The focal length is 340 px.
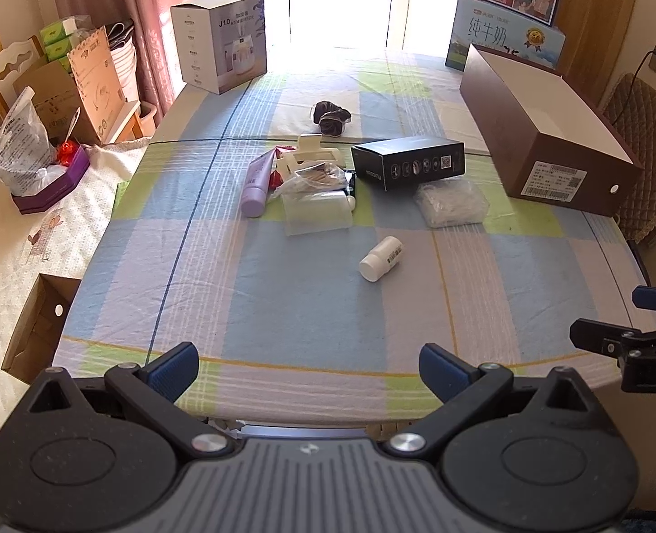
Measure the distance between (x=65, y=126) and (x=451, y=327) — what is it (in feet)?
4.12

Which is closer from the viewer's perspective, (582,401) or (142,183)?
(582,401)

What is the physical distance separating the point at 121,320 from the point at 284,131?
35.7 centimetres

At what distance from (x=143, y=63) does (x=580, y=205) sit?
1.82m

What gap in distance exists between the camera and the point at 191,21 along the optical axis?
0.44 meters

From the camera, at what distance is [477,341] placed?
30.3 centimetres

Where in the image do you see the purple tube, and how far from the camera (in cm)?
(258, 185), 37.5 cm

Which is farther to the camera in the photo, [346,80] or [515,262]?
[346,80]

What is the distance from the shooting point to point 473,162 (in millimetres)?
476

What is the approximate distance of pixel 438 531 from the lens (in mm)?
38

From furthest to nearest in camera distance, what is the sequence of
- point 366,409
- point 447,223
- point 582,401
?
point 447,223 > point 366,409 > point 582,401

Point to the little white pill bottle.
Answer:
(380, 260)

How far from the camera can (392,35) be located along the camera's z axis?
4.962 feet

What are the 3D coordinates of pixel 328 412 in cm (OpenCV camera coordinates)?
(0.1, 11.9, 25.9)

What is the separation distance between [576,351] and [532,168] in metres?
0.24

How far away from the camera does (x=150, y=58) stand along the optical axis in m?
1.26

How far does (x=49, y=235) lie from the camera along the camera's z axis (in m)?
0.68

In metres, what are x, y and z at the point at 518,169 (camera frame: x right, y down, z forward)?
(0.263, -0.131, 0.397)

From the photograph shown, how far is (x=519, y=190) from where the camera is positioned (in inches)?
16.51
